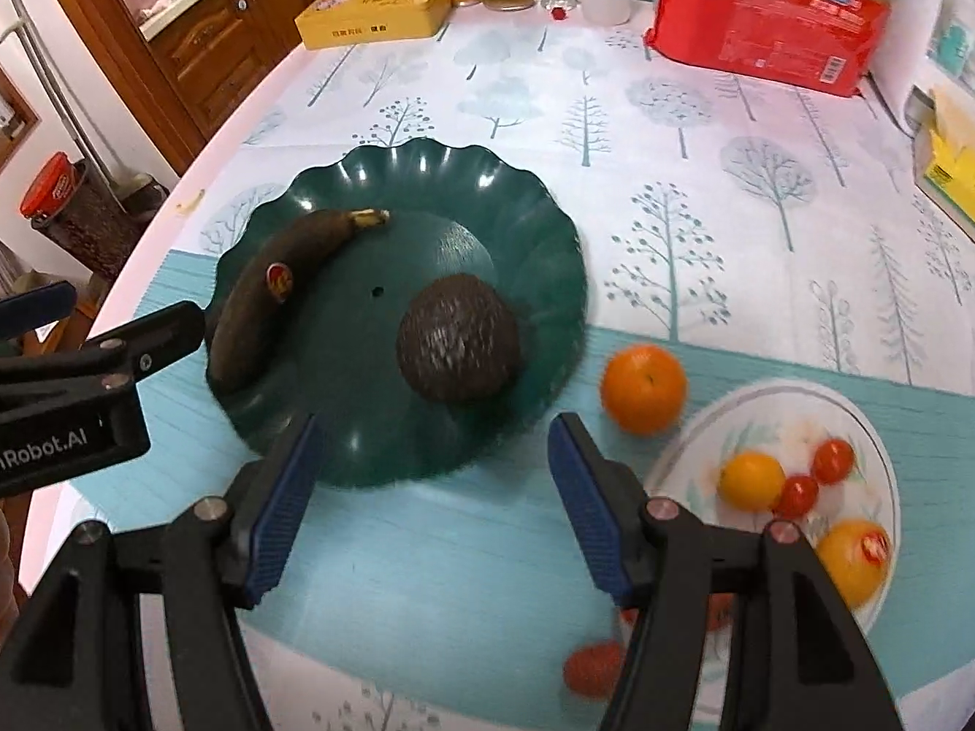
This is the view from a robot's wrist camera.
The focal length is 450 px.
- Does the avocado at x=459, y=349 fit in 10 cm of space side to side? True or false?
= True
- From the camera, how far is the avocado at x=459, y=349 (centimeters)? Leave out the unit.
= 19.7
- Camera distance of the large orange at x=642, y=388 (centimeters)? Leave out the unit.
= 19.0
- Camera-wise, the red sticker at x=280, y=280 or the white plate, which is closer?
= white plate
